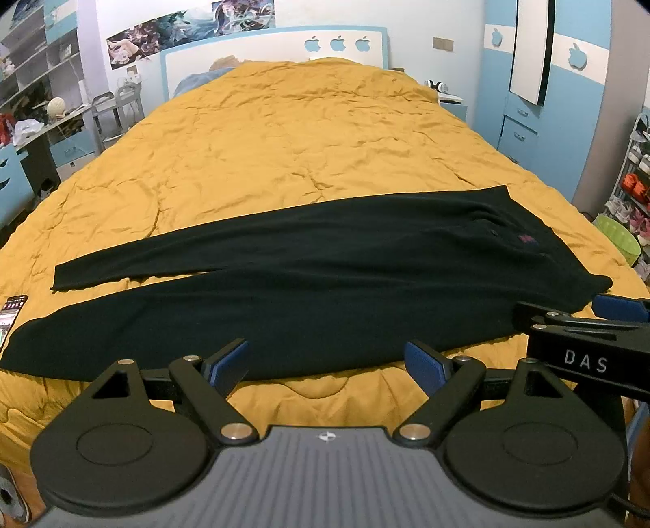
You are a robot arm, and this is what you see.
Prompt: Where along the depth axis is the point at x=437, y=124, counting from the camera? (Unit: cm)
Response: 102.1 cm.

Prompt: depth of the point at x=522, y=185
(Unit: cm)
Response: 63.0 cm.

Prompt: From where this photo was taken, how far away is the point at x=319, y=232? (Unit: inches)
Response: 19.8 in.

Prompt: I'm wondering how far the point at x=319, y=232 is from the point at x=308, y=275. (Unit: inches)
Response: 5.8 in.

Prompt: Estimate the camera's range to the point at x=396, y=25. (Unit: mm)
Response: 1618 mm.

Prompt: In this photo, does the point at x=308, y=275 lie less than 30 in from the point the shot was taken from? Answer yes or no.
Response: Yes.

